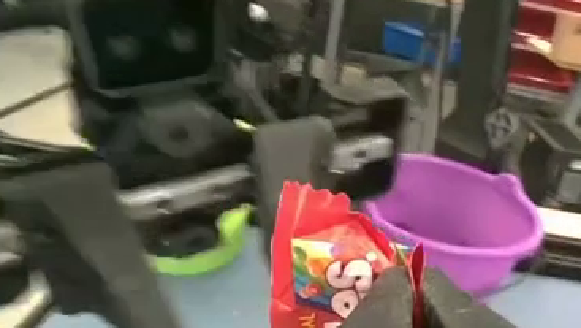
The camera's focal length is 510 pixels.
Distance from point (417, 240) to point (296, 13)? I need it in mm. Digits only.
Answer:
168
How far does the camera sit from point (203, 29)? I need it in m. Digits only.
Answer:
0.177
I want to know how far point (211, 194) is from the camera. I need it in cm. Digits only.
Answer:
19.6
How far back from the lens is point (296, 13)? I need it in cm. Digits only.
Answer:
27.5
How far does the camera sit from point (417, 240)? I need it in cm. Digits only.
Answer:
34.1
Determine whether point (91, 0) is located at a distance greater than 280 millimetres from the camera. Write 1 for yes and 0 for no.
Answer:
0
